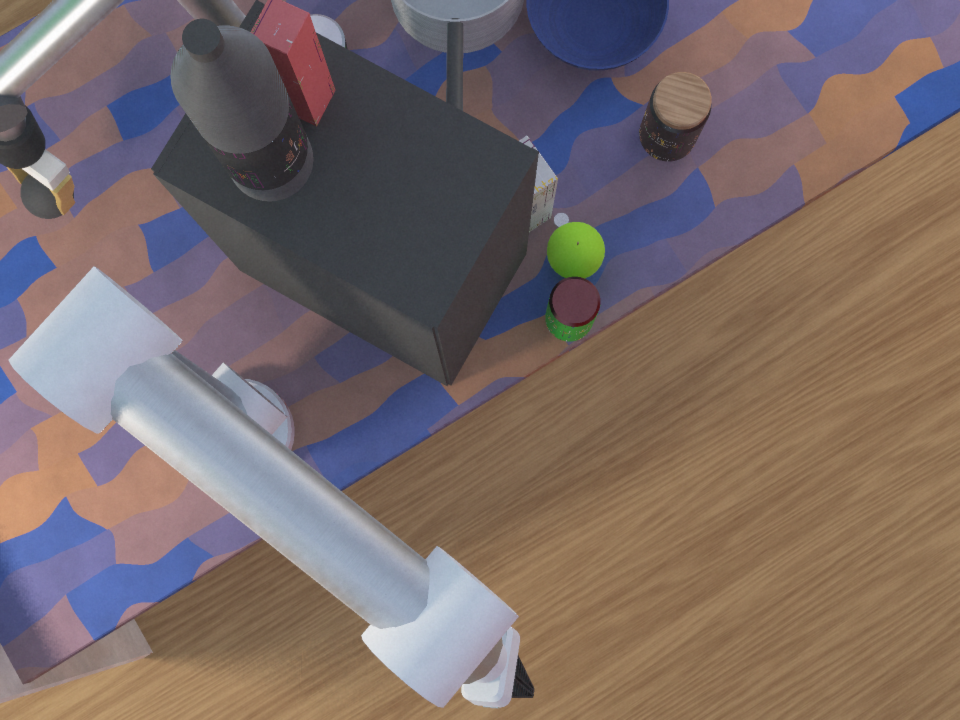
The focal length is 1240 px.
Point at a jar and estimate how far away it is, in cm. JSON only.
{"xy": [675, 116], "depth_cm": 159.8}
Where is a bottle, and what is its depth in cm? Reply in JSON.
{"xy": [242, 109], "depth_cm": 103.2}
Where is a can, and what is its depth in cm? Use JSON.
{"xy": [572, 308], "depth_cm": 158.3}
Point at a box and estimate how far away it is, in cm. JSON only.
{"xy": [296, 57], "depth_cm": 112.1}
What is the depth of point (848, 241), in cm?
235.3
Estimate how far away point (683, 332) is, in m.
2.329
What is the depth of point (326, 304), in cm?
154.3
